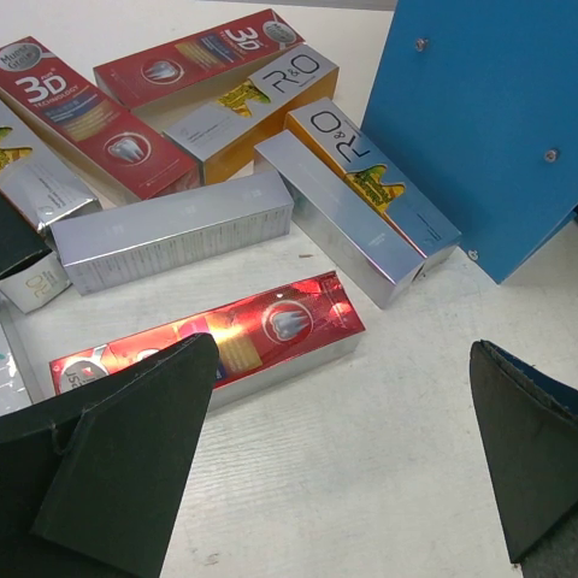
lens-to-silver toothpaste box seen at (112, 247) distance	32.2 cm
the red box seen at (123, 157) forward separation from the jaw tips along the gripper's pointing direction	22.9 cm
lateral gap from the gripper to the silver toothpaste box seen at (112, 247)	left 16.5 cm
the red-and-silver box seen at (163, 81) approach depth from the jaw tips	31.8 cm
